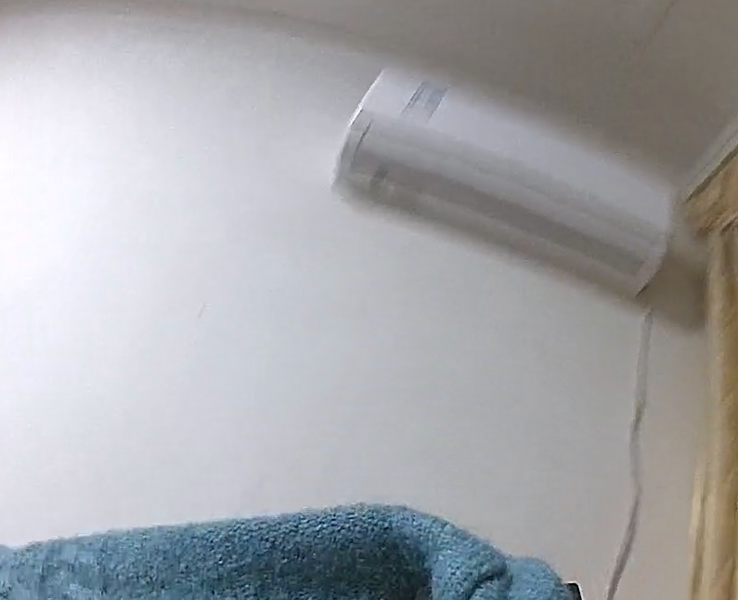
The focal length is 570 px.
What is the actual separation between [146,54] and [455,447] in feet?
4.71

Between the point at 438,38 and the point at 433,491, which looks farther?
the point at 438,38

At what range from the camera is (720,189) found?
1.36 m

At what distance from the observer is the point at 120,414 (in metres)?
1.03

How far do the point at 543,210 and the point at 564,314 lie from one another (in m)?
0.26

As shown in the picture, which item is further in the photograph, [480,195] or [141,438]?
[480,195]

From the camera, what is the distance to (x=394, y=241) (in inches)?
52.05

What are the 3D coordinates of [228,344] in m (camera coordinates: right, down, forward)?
(-0.285, 0.077, 1.138)

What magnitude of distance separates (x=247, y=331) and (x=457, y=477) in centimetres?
52.1

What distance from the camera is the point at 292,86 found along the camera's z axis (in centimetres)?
152.1

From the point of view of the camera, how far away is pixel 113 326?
3.666 ft

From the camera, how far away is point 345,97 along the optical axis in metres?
1.53

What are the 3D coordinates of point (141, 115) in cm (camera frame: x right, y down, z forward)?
(-62.3, -52.1, 140.5)

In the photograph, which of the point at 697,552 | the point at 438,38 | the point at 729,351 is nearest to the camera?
the point at 697,552

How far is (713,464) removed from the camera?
1.06 m

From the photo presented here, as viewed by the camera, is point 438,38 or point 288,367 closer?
point 288,367

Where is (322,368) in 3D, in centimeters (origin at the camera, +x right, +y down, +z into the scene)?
(-9.4, 13.4, 114.5)

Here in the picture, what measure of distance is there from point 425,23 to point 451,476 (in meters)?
1.20

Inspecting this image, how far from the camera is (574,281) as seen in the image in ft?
4.50

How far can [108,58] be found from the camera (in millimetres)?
1506

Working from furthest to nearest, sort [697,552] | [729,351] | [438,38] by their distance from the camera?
[438,38]
[729,351]
[697,552]

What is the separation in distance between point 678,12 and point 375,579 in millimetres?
1459

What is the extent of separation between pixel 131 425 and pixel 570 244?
1035 millimetres
